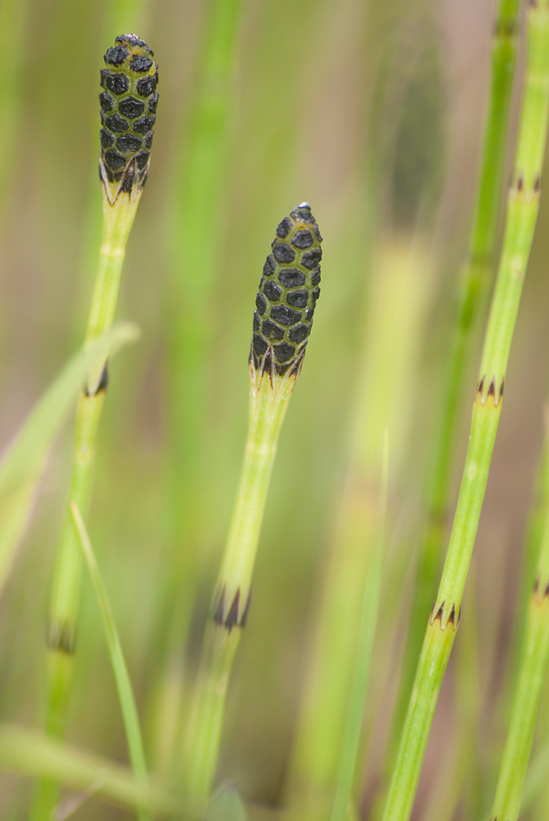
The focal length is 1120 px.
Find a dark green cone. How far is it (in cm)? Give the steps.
Location: (288, 293)
Opposite edges: (275, 372), (304, 203)
Apparent size = sqrt((304 - 275)**2 + (372 - 203)**2) = 171 px
Physical size ~ 1.9 cm
Depth = focal length * physical size / apparent size = 1120 * 1.9 / 171 = 12.4 cm
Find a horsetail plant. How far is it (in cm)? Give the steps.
Location: (258, 460)
Opposite edges: (193, 801), (304, 202)
Apparent size = sqrt((304 - 193)**2 + (801 - 202)**2) = 609 px
Physical size ~ 7.3 cm
Depth = focal length * physical size / apparent size = 1120 * 7.3 / 609 = 13.4 cm
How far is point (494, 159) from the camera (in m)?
0.148
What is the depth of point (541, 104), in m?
0.132
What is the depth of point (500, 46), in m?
0.143
